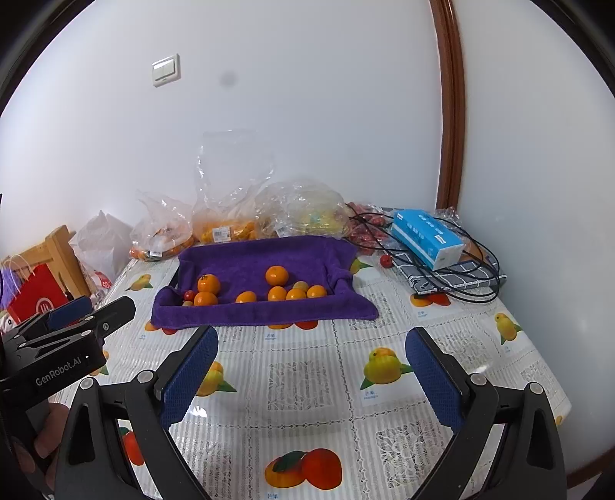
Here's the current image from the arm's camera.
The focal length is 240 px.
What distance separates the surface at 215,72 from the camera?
43.5 cm.
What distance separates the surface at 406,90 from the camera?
49.3 cm.
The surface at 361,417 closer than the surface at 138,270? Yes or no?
Yes.
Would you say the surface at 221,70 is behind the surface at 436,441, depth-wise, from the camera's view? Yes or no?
Yes.
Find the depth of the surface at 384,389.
25.4 cm.
